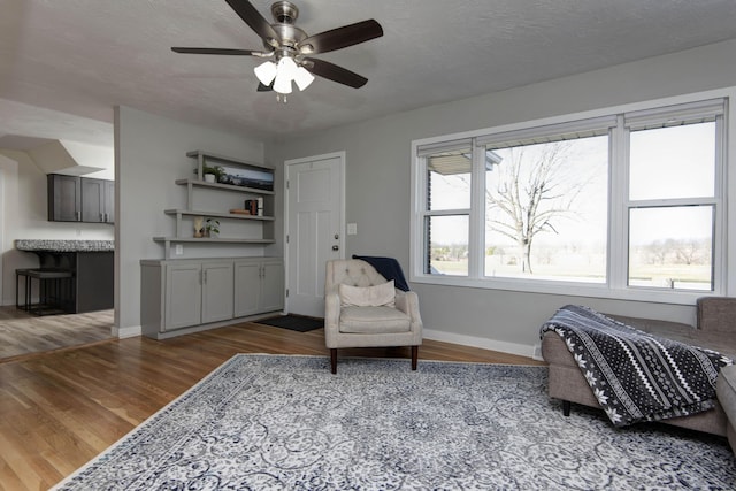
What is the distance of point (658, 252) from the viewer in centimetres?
282

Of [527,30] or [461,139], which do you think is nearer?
[527,30]

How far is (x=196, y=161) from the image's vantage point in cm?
448

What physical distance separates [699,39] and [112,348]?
5.30 m

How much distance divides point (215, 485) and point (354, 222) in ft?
10.5

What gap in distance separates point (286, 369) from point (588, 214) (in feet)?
9.17

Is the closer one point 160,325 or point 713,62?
point 713,62

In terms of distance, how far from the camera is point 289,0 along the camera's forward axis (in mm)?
2135

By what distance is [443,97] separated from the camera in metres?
3.60

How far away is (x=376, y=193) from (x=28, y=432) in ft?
11.1

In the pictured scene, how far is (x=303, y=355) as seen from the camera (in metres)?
3.27

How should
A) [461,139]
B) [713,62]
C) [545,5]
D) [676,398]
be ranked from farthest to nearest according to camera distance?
[461,139] > [713,62] > [545,5] > [676,398]

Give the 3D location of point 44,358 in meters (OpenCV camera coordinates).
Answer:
(-2.75, 0.96, 3.16)

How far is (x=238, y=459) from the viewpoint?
5.59 ft

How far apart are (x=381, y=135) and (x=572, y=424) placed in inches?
128

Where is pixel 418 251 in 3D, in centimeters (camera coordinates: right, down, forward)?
(54, 6, 398)

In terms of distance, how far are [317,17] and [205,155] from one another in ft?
8.76

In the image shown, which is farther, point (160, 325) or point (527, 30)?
point (160, 325)

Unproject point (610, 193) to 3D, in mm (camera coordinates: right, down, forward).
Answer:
(1948, -416, 2988)

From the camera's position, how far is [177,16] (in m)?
2.32

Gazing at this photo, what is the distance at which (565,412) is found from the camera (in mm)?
2146

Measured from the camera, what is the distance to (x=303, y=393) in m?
2.45

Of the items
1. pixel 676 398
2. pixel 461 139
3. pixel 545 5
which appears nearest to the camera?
pixel 676 398
